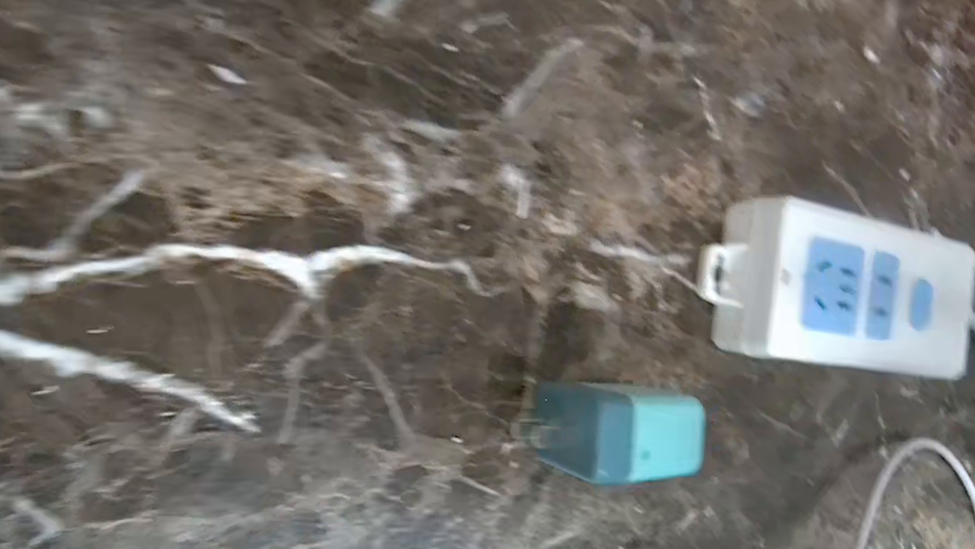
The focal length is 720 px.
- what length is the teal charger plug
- Roughly 5.7 cm.
